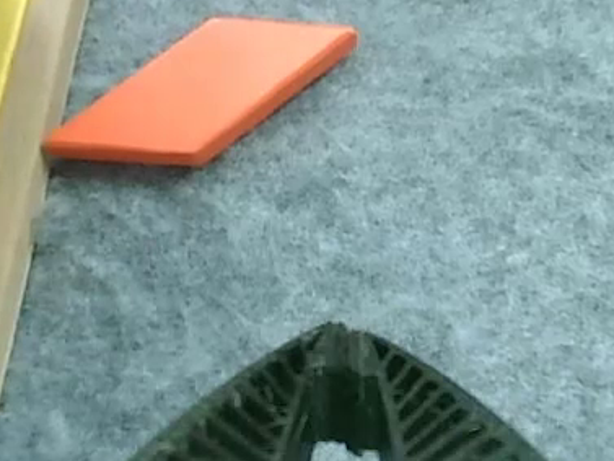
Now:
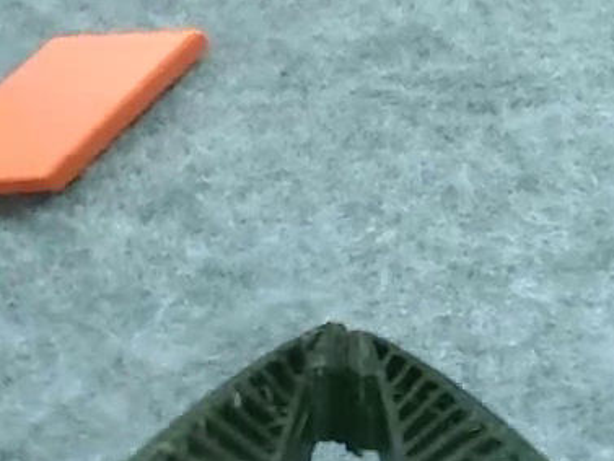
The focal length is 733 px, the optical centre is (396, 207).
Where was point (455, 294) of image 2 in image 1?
[579, 324]
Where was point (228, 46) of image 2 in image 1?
[375, 47]
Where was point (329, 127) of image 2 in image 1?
[467, 140]
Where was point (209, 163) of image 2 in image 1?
[347, 160]
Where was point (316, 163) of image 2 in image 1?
[452, 174]
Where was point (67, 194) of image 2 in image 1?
[208, 172]
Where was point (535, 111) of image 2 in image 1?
out of view
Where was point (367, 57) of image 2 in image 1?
[509, 75]
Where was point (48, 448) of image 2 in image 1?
[164, 422]
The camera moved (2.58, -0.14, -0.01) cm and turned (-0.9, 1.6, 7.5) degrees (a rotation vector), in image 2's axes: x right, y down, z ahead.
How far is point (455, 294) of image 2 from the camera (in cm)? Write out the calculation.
In image 1: (579, 324)
Lens distortion: small
With the camera's turn undone = (579, 324) rotated by (0.9, -1.6, -7.5) degrees = (570, 288)
Disparity in x = 570 − 455 = 115 px
Pixels from centre = 570 − 396 = 174 px
Depth = (focal length × move right − pixels from centre × move ahead) / disparity = (733 × 2.58 − 174 × (-0.01)) / 115 = (1891.14 − (-1.74)) / 115 = 1892.88 / 115 = 16.5 cm
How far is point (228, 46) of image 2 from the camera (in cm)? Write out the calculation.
In image 1: (375, 47)
Lens distortion: small
With the camera's turn undone = (375, 47) rotated by (0.9, -1.6, -7.5) degrees = (333, 40)
Disparity in x = 333 − 228 = 105 px
Pixels from centre = 333 − 396 = -63 px
Depth = (focal length × move right − pixels from centre × move ahead) / disparity = (733 × 2.58 − (-63) × (-0.01)) / 105 = (1891.14 − 0.63) / 105 = 1890.51 / 105 = 18.0 cm
